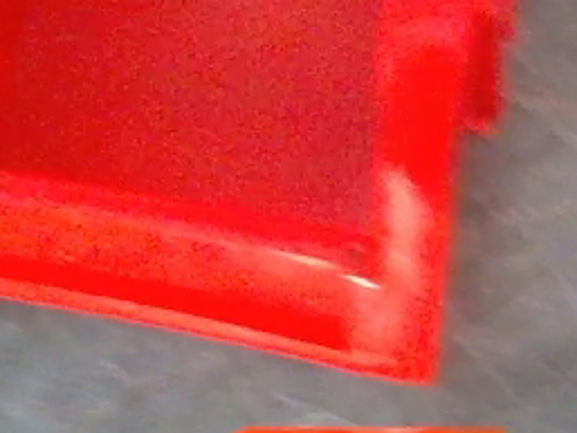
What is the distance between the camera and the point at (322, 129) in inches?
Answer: 7.4 inches
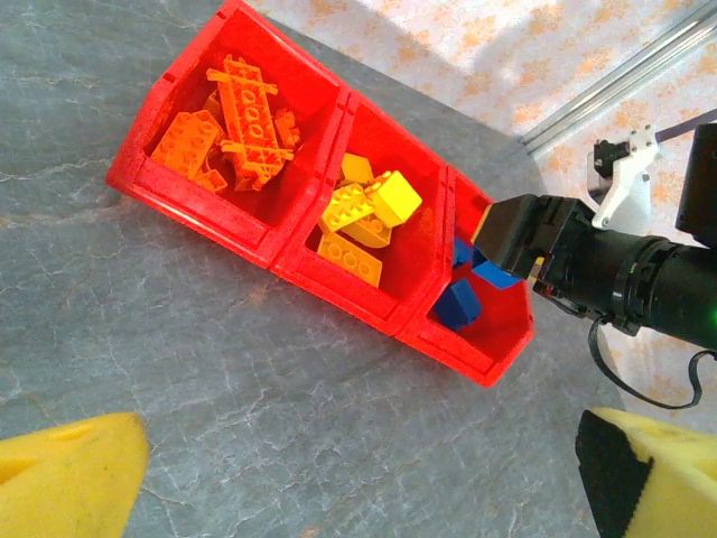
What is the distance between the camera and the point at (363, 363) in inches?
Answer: 14.7 inches
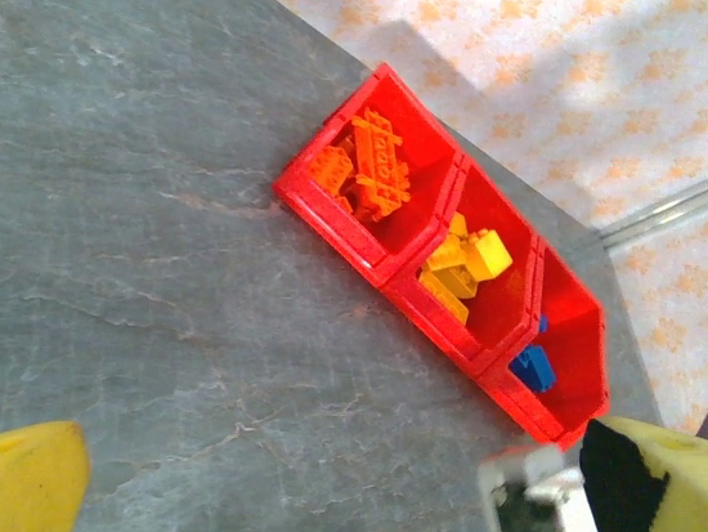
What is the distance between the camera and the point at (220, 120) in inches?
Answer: 16.4 inches
